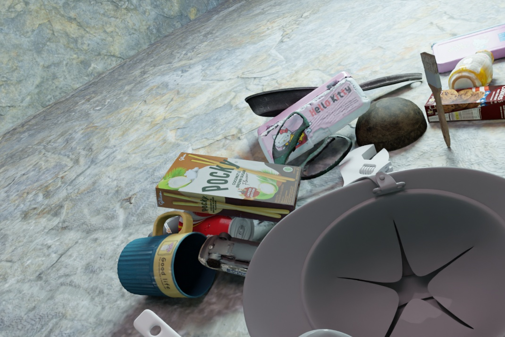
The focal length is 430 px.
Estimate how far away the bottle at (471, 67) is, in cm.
74.6
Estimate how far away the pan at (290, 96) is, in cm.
86.4
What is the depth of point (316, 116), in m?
0.722
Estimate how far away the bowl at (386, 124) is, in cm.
72.9
